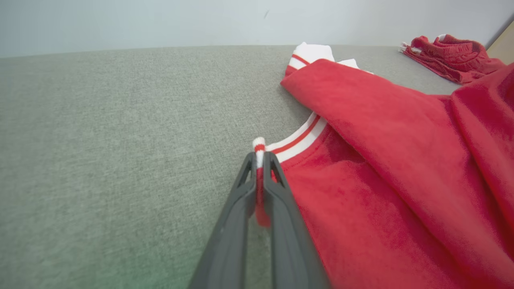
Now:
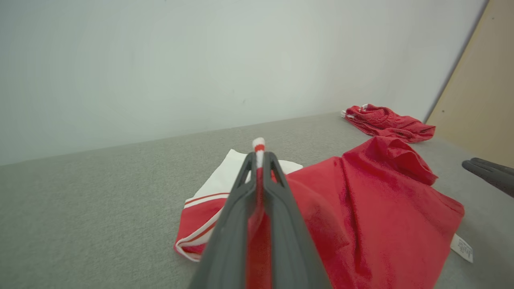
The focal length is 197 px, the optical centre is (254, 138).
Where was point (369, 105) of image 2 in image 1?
[448, 36]
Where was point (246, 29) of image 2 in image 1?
out of view
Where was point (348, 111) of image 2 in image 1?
[414, 43]
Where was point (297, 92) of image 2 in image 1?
[338, 12]
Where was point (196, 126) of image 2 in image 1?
[201, 43]
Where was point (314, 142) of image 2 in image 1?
[380, 76]
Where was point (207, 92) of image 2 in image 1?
out of view
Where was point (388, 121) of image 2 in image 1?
[476, 61]
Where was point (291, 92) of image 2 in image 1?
[331, 12]
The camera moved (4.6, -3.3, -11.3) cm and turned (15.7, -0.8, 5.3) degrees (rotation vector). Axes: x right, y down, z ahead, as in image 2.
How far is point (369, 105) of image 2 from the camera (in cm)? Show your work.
Same point in image 1: (448, 36)
Lens distortion: too large to triangulate
Depth ≈ 44.9 cm
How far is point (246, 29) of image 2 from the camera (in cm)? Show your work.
Same point in image 1: out of view, so can't triangulate
Depth ≈ 47.1 cm
